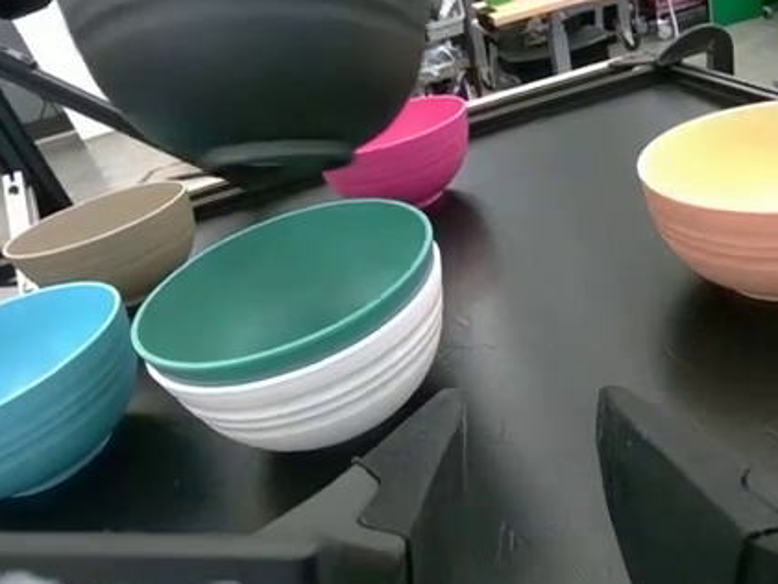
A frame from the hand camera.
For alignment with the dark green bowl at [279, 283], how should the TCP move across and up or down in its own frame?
0.129 metres left, 0.056 metres down

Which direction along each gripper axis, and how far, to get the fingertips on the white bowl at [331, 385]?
0.071 metres left, 0.062 metres down, 0.127 metres forward

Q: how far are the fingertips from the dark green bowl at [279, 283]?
0.283 metres

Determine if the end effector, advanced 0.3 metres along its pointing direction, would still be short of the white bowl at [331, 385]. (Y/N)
N

